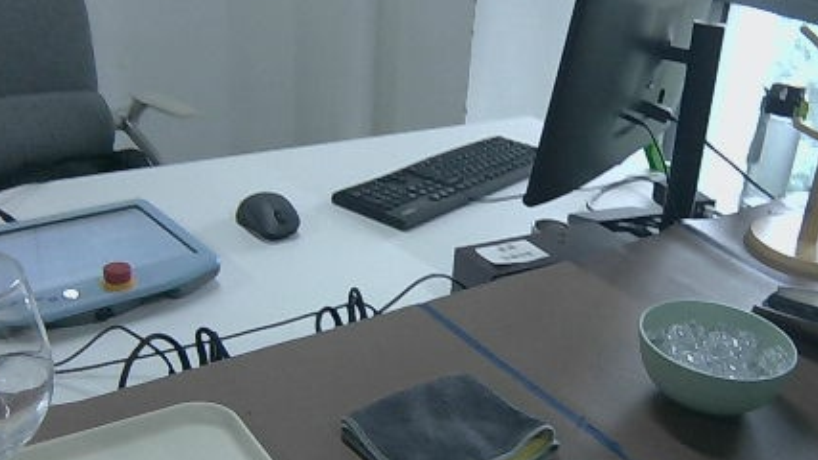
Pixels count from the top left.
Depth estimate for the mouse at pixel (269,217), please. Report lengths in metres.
1.206 metres.
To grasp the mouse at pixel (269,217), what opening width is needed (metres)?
0.084 metres.
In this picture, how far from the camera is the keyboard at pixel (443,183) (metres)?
1.425 metres.
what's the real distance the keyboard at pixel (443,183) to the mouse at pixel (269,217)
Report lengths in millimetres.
314 millimetres.
